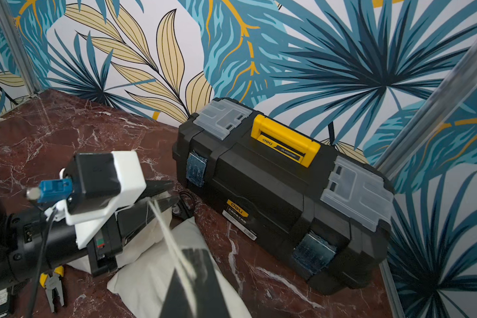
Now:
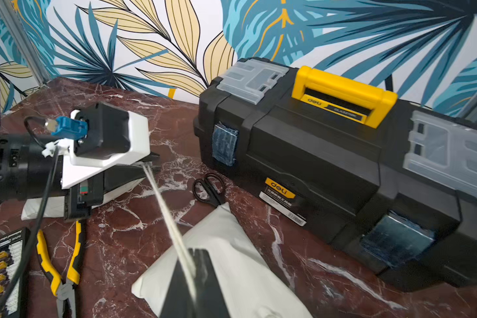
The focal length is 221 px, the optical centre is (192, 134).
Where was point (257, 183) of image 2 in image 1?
[221, 203]
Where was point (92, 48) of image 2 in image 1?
[86, 69]
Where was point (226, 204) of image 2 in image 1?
[192, 218]
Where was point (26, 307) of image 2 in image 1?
[14, 300]
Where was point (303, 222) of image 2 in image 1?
[254, 237]
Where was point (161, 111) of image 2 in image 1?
[145, 131]
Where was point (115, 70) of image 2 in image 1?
[106, 90]
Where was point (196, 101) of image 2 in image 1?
[176, 126]
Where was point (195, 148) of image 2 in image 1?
[172, 169]
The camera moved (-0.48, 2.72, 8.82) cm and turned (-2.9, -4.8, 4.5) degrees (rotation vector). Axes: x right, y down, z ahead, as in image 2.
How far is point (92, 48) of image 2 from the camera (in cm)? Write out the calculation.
Same point in image 1: (86, 69)
Lens distortion: small, but non-square pixels can throw off triangulation
Depth by eye ~ 68.8 cm
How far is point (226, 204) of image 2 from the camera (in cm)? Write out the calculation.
Same point in image 1: (192, 218)
Lens distortion: small, but non-square pixels can throw off triangulation
Depth by eye ~ 39.9 cm
